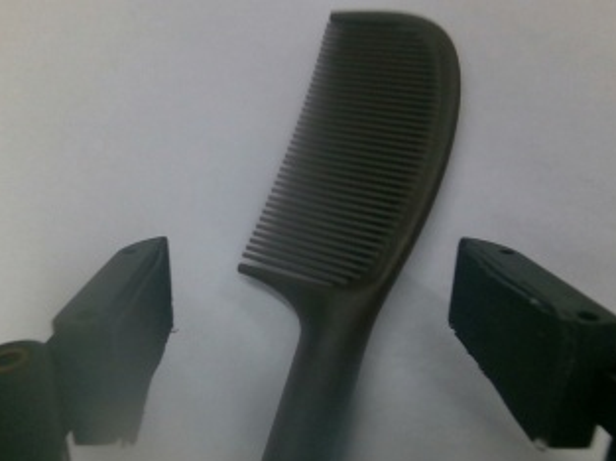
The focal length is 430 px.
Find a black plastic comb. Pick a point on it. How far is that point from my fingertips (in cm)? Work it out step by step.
Where the fingertips would meet: at (306, 260), depth ≈ 11.2 cm
Black plastic comb: at (353, 194), depth ≈ 13.8 cm
Forward = object depth - fingertip depth = 13.8 - 11.2 = 2.6 cm
Right of the fingertips ≈ 1.7 cm
Down from the fingertips ≈ -2.0 cm
Total distance = √(forward² + right² + down²) = √(2.6² + 1.7² + (-2.0)²) = 3.7 cm
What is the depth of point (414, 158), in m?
0.14
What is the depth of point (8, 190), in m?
0.17
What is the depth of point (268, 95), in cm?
15.7
